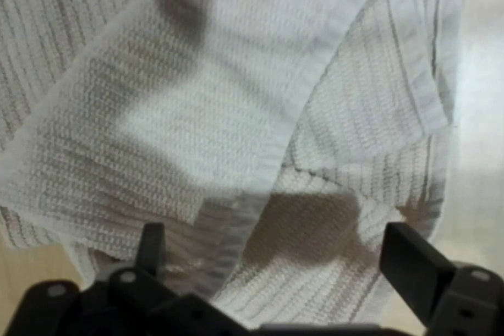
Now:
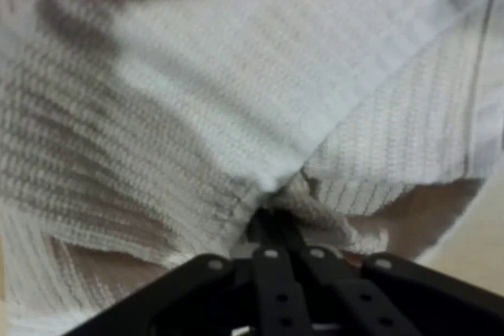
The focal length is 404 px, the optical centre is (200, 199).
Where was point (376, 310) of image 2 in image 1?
on the gripper
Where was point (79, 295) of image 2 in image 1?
out of view
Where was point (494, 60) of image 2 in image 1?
out of view
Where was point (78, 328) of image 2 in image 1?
on the gripper
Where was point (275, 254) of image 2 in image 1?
on the gripper
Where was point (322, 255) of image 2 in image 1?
on the gripper
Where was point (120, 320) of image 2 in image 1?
on the gripper
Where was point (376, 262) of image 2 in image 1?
on the gripper
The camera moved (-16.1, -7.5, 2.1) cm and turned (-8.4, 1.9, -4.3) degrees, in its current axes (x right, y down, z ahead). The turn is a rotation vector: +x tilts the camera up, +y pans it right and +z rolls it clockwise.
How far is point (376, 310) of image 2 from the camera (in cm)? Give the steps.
In image 1: it moves with the camera, so can't triangulate
Depth ≈ 9.3 cm
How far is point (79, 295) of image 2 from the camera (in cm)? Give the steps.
In image 1: out of view, so can't triangulate
Depth ≈ 16.3 cm
